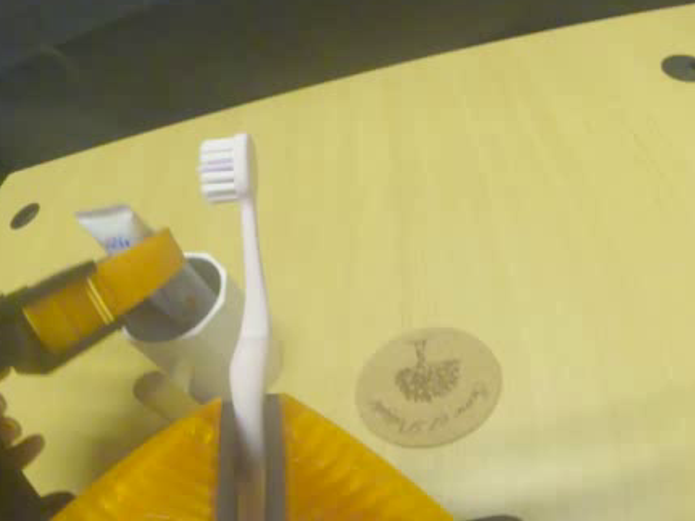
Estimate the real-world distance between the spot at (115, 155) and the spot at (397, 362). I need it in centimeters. about 56.3 cm
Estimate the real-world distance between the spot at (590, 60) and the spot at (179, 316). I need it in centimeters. about 53.8 cm
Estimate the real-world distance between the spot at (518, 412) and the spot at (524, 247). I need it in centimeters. about 14.9 cm
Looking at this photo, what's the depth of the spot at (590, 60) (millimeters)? about 522 mm
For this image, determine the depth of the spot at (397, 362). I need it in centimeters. about 34.7 cm
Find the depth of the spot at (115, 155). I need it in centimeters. about 68.9 cm
